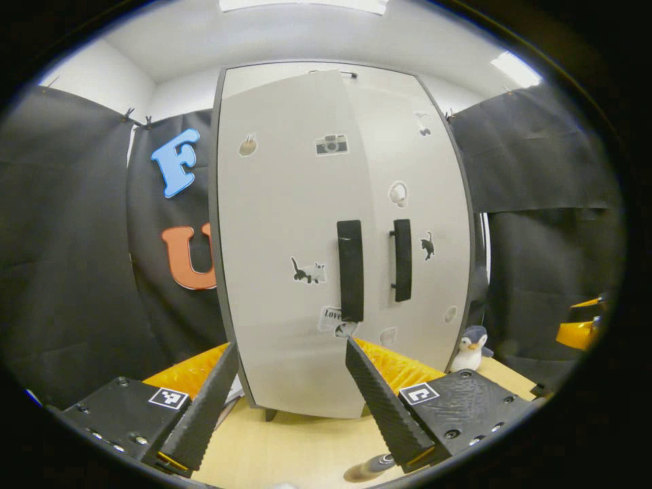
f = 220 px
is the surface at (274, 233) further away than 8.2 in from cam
yes
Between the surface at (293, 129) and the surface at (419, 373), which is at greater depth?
surface at (293, 129)
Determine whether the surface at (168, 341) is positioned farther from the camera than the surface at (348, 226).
yes
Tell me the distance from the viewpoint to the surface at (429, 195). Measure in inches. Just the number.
13.6
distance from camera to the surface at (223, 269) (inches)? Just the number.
12.4
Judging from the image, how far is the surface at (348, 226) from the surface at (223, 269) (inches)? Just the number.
8.2
